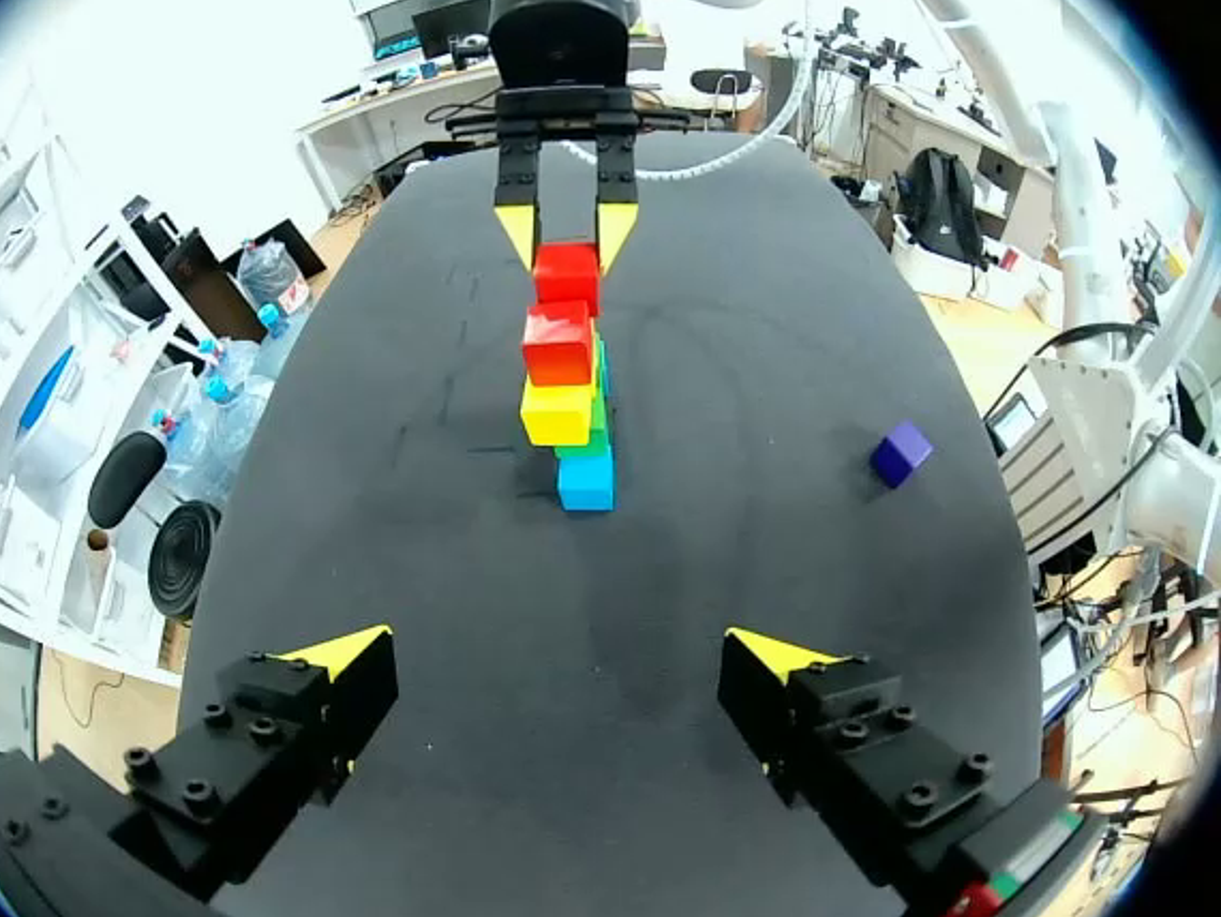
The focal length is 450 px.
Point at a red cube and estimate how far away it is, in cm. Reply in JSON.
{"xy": [558, 343], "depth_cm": 19.9}
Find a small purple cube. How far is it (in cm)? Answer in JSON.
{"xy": [905, 448], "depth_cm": 23.2}
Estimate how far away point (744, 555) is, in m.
0.252
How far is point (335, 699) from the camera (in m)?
0.072
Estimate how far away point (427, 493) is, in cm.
31.1
